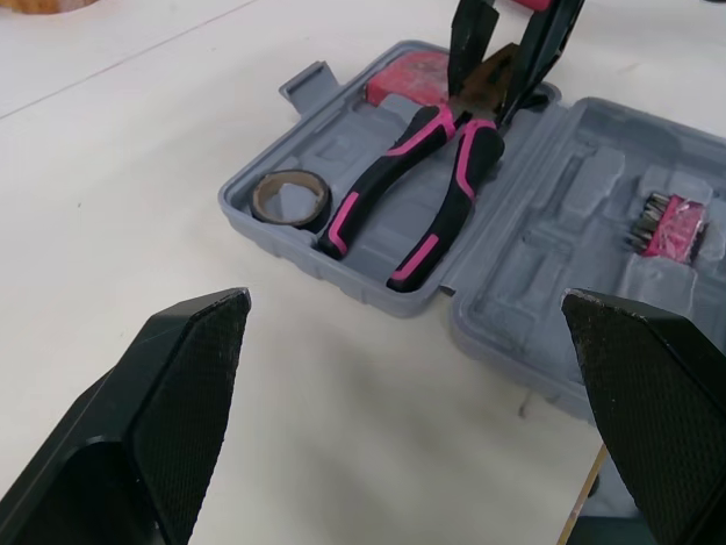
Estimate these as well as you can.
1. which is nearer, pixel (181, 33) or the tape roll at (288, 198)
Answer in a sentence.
Of pixel (181, 33) and the tape roll at (288, 198), the camera is closer to the tape roll at (288, 198).
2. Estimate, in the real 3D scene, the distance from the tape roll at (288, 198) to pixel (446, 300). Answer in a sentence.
The actual distance between the tape roll at (288, 198) and pixel (446, 300) is close to 10 cm.
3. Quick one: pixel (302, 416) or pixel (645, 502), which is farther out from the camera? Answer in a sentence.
Of pixel (645, 502) and pixel (302, 416), the one farther from the camera is pixel (302, 416).
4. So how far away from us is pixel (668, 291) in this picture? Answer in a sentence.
The camera depth at pixel (668, 291) is 20 cm.
